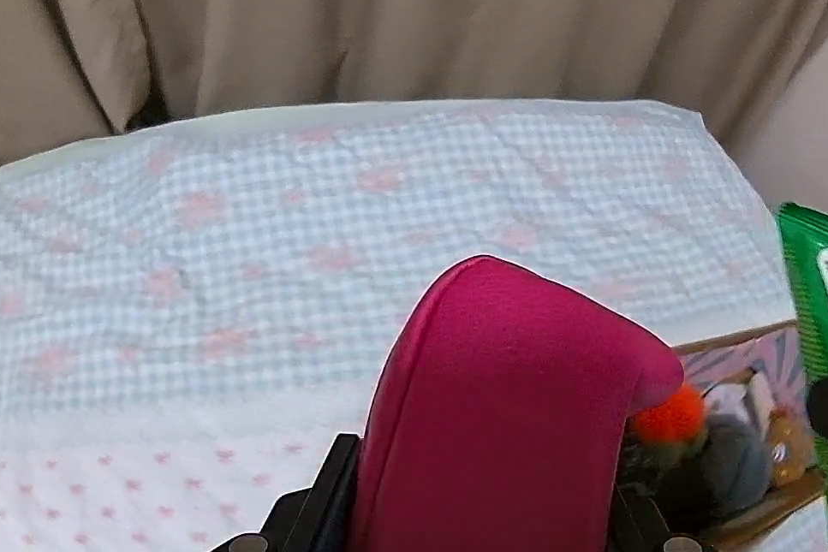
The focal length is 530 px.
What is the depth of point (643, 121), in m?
0.696
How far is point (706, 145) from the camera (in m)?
0.717
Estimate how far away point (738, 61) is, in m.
0.788
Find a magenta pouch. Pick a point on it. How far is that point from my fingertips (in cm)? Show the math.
Where the fingertips would meet: pixel (467, 462), depth ≈ 13.1 cm
Magenta pouch: pixel (493, 495), depth ≈ 9.5 cm
Ahead = object depth - fingertip depth = 9.5 - 13.1 = -3.6 cm
Right of the fingertips ≈ 0.5 cm
Down from the fingertips ≈ -0.3 cm
Straight-line distance = √(ahead² + right² + down²) = √((-3.6)² + 0.5² + (-0.3)²) = 3.6 cm
